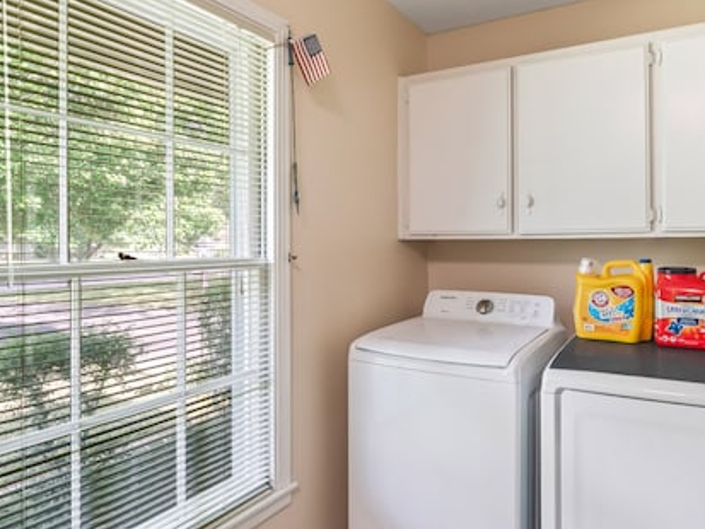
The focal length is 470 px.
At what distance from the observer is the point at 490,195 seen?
2.14 m

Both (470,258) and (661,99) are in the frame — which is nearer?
(661,99)

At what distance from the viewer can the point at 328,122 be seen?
1.97 meters

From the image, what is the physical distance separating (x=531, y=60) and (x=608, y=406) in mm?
1499

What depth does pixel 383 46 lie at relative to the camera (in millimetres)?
2288

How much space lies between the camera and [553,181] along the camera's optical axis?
6.46ft

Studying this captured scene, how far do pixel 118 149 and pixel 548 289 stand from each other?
1.94m

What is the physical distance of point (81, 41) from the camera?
49.8 inches

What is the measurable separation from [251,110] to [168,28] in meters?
0.34

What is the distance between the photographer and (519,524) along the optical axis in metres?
1.53

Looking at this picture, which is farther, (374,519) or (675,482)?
(374,519)

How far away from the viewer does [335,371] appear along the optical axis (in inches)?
80.4

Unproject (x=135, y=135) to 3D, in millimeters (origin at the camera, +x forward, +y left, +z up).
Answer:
(1377, 570, 351)

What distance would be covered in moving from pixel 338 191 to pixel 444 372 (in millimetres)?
878

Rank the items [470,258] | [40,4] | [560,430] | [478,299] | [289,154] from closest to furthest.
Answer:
[40,4]
[560,430]
[289,154]
[478,299]
[470,258]

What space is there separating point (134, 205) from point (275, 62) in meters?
0.72

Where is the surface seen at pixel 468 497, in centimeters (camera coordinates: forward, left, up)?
(161, -41, -80)

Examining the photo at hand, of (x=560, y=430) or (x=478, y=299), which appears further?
(x=478, y=299)

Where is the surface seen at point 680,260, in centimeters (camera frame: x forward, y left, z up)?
(196, -150, 2)

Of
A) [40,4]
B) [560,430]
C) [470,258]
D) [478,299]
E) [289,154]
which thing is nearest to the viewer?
[40,4]

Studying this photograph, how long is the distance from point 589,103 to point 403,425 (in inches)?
59.8

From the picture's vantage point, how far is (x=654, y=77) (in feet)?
5.65

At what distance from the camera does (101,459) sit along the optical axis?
52.9 inches
